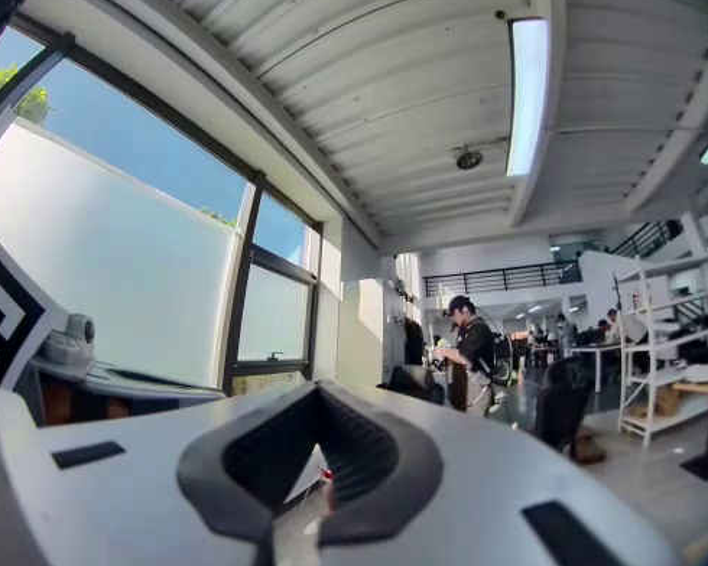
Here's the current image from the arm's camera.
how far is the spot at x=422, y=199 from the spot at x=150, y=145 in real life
~245 cm.

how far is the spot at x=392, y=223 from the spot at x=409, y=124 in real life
~143 cm.

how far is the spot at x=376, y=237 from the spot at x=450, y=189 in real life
~112 cm.

